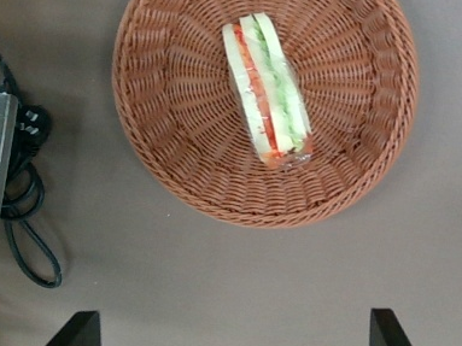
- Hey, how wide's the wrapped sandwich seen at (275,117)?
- Something like 50 millimetres.
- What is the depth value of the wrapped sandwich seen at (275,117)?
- 393 millimetres, roughly.
